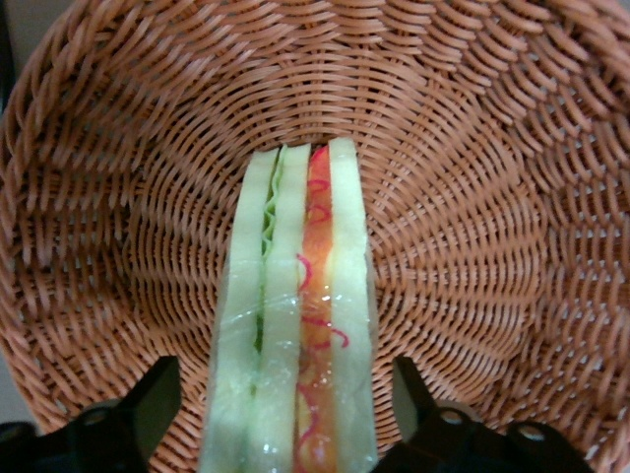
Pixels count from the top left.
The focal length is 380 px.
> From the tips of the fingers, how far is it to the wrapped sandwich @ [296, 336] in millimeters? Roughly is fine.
~49 millimetres.
